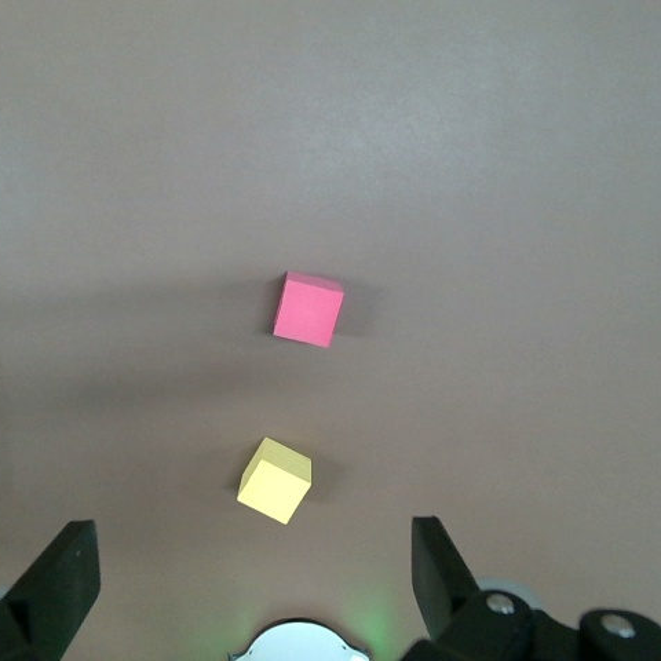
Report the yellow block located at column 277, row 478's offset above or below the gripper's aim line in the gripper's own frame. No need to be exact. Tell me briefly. The gripper should go 6 inches down.
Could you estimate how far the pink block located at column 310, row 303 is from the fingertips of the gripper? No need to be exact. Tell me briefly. Approximately 15 inches.
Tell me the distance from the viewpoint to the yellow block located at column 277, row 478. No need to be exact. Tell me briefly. That's 23 inches.
